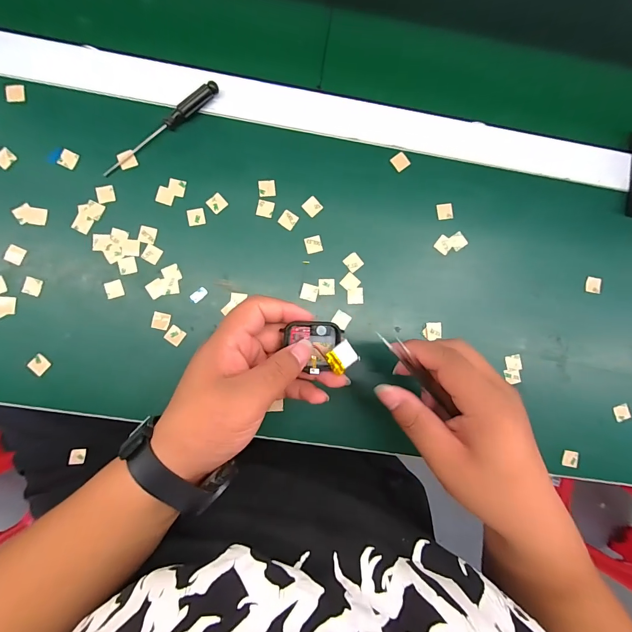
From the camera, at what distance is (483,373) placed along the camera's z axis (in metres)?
0.226

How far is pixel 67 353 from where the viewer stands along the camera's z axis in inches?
12.32

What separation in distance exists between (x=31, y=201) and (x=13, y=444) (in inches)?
10.92

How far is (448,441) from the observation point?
0.743 feet

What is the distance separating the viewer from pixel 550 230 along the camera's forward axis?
13.70 inches

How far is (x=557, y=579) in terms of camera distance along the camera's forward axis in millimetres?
232

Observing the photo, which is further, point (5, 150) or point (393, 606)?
point (5, 150)

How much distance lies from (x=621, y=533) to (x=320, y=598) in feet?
4.636

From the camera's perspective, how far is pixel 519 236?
0.344 m

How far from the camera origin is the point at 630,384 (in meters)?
0.343

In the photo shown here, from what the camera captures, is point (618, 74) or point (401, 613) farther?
point (618, 74)

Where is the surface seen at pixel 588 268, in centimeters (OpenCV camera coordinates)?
(28.1, -4.9, 34.9)

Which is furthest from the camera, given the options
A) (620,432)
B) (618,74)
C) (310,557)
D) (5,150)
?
(618,74)

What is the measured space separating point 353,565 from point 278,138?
361mm

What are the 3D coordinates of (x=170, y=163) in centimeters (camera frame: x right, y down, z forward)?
(-13.8, -14.5, 32.3)

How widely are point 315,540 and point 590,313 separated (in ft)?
1.116

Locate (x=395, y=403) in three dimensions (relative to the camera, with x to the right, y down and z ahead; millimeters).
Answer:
(57, 62, 241)

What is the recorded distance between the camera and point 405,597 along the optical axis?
0.683 feet

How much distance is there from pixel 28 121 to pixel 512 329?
507 mm

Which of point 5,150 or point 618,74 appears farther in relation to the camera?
point 618,74

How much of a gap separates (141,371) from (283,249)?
0.575 ft

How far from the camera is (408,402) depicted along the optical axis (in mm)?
238

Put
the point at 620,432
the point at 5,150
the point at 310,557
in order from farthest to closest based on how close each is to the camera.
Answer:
the point at 620,432
the point at 5,150
the point at 310,557
